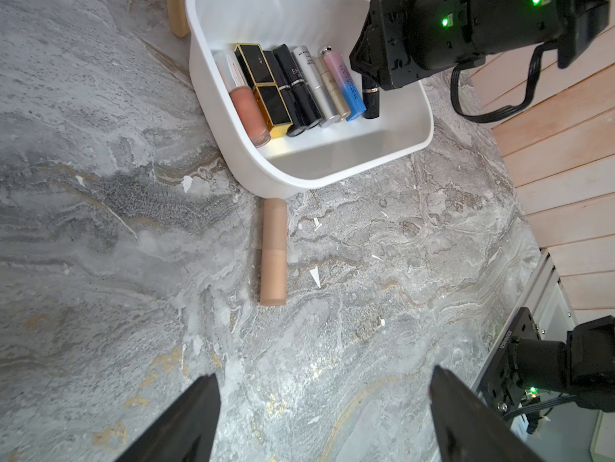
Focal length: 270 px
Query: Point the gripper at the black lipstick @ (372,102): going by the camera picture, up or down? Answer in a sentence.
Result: For pointing at the black lipstick @ (372,102), the required shift in the wrist image is up.
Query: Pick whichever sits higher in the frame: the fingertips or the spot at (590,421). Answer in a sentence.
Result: In the frame, the fingertips appear higher than the spot at (590,421).
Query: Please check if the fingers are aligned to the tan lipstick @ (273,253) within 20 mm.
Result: no
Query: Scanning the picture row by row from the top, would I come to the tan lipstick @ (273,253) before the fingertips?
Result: Yes.
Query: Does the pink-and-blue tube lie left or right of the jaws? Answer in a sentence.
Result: In this image, the pink-and-blue tube sits on the gripper's right.
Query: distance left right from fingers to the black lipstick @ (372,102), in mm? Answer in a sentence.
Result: To line the gripper up with the black lipstick @ (372,102), it needs to move 55 mm right.
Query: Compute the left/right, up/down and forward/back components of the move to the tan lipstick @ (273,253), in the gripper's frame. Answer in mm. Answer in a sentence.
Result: The hand-frame displacement from the fingertips to the tan lipstick @ (273,253) is 40 mm left, 24 mm down and 119 mm forward.
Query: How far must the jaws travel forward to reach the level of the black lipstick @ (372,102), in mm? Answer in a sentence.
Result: Moving straight along its axis, the tool tip reaches the level of the black lipstick @ (372,102) after 274 mm.
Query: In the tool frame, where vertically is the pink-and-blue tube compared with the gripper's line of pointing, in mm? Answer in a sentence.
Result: The up/down offset of the pink-and-blue tube from the tool axis, in the end effector's frame, is 81 mm up.
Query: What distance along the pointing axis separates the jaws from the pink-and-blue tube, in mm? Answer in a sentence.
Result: Along where the gripper points, the separation between its tips and the pink-and-blue tube is 261 mm.
